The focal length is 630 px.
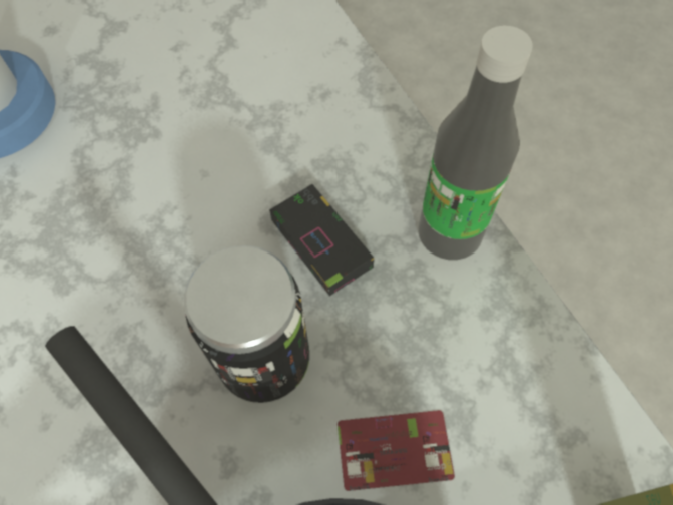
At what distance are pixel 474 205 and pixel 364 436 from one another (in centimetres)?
20.1

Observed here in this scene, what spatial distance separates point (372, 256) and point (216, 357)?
0.618 feet

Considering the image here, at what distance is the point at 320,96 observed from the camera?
66.0 cm

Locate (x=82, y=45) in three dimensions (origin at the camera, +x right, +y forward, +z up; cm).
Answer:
(-28.8, 70.1, 23.4)

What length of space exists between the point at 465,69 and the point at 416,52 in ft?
0.531

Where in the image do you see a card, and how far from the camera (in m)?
(395, 450), 0.494 m

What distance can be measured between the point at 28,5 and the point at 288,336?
1.895ft

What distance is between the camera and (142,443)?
1.226 feet

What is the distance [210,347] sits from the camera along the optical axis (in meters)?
0.410

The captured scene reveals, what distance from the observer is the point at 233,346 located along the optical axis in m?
0.394

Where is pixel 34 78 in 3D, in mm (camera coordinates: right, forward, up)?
(-310, 633, 178)

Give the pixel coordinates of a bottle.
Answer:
(475, 149)

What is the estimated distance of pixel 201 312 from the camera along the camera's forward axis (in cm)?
40.3

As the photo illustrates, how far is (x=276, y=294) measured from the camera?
408mm

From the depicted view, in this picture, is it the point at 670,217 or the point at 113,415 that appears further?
the point at 670,217

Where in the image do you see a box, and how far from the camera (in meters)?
[321, 239], 0.557 meters

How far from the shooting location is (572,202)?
5.558 feet

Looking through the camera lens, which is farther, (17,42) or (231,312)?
(17,42)

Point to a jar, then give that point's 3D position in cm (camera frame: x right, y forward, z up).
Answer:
[249,322], at (-5.6, 40.0, -4.5)

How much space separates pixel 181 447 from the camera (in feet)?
1.633

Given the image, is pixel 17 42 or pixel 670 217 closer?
pixel 17 42
